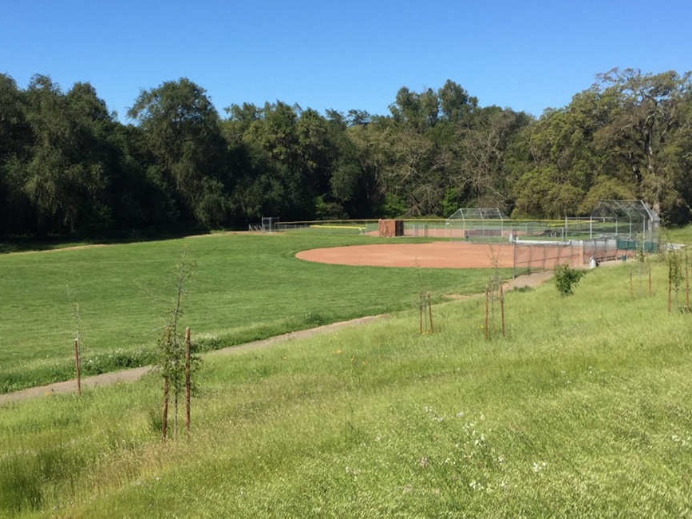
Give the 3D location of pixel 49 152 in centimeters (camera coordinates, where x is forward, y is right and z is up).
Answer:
(6361, -3019, 1086)

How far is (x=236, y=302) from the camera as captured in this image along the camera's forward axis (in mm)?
27285

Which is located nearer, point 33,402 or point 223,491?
point 223,491

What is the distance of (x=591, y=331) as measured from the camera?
39.2 ft

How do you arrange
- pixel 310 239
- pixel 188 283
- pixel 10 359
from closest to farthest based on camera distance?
pixel 10 359, pixel 188 283, pixel 310 239

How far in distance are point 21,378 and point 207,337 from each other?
5.02 metres

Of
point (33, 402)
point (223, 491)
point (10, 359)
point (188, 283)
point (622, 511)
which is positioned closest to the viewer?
point (622, 511)

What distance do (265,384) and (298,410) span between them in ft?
9.15

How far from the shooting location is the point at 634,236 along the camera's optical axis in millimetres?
45516

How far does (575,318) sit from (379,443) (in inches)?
388

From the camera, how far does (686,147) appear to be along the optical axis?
6782 centimetres

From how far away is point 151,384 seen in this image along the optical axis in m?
11.9

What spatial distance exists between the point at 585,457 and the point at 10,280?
36.4 m

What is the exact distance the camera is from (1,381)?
13524mm

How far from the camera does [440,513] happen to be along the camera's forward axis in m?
4.18

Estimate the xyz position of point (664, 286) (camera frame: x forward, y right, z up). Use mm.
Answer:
(20268, 9639, -815)

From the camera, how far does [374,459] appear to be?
5.29 meters

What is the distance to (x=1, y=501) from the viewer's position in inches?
229

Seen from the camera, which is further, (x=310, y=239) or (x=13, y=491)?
(x=310, y=239)

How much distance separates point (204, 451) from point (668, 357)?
5.92 meters

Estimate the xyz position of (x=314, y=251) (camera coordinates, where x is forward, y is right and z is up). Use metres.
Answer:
(54.88, -2.78, 0.71)

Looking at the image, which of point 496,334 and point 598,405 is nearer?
point 598,405

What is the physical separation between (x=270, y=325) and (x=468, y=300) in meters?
7.06
